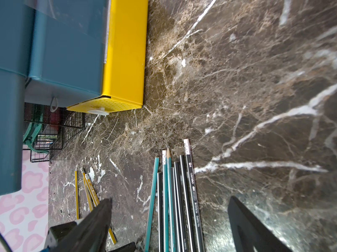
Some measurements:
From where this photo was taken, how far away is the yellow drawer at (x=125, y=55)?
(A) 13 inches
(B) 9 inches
B
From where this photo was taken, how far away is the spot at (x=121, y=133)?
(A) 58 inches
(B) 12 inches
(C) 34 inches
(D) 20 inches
B
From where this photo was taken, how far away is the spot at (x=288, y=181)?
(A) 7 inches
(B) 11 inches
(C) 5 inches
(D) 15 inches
C
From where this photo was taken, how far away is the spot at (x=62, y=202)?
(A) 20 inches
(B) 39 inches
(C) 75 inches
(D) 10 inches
A
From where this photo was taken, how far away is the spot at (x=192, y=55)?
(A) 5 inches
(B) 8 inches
B
